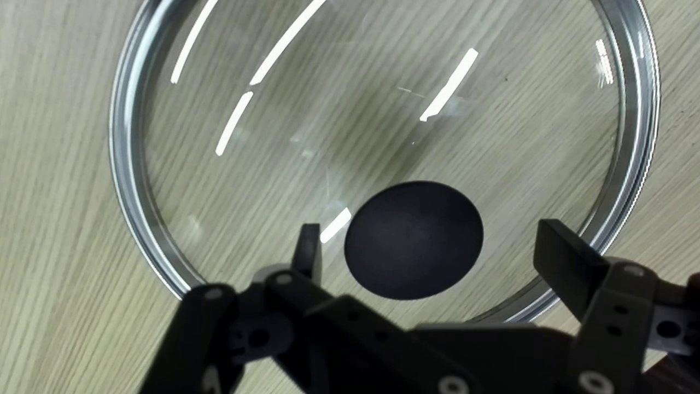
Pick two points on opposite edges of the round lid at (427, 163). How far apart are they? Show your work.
Actual size ≈ 28.4 cm
Endpoints: (115, 163), (646, 163)
Size in the image = 646 − 115 = 531 px
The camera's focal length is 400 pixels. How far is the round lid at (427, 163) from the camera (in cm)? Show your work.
Depth = focal length × actual size / size in the image = 400 × 28.4 / 531 = 21.4 cm
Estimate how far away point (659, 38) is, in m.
0.205
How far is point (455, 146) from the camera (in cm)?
22.3
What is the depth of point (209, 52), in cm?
18.9
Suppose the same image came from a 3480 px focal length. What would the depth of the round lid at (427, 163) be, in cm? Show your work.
Depth = focal length × actual size / size in the image = 3480 × 28.4 / 531 = 186.1 cm
